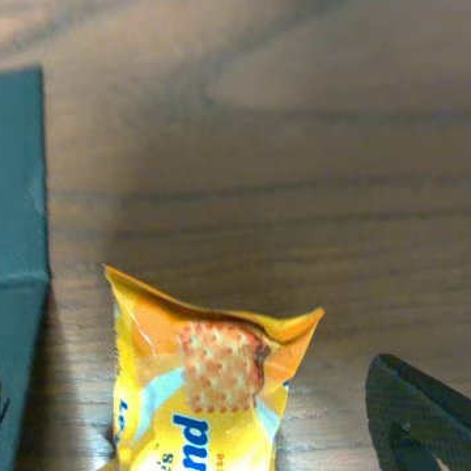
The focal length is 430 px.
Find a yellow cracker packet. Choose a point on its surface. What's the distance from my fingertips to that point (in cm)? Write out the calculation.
Where the fingertips would meet: pixel (175, 389), depth ≈ 9.5 cm
Yellow cracker packet: pixel (208, 364), depth ≈ 10.9 cm
Ahead = object depth − fingertip depth = 10.9 − 9.5 = 1.4 cm
Right of the fingertips ≈ 0.8 cm
Down from the fingertips ≈ -0.1 cm
Straight-line distance = √(ahead² + right² + down²) = √(1.4² + 0.8² + (-0.1)²) = 1.6 cm
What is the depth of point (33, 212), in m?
0.149
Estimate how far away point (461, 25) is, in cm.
13.6
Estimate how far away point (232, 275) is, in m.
0.138
